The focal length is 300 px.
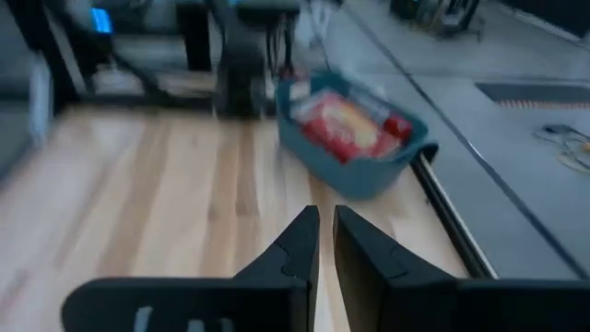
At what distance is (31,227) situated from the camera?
427mm

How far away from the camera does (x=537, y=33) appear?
5393mm

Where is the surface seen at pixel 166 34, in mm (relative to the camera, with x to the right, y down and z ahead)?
(-409, -413, 910)

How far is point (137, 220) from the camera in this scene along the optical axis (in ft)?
1.501

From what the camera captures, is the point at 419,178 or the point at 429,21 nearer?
the point at 419,178

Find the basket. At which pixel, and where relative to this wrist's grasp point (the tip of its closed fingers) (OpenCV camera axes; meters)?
[359, 175], offset (0.092, -0.007, 0.395)

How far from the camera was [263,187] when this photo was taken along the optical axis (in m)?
0.544

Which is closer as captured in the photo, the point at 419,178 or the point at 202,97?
the point at 419,178

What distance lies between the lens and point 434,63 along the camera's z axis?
3.892m

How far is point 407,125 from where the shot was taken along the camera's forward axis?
21.90 inches

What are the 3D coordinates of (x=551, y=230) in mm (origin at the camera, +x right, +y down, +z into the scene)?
(1623, 393, 1896)

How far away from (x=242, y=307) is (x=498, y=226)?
7.424 feet

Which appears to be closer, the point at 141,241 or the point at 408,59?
the point at 141,241

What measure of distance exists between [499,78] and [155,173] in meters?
4.385

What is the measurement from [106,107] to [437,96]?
3219 mm

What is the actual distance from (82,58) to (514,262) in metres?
2.132

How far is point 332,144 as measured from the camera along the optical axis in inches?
20.05

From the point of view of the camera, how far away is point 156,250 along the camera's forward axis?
1.395 feet
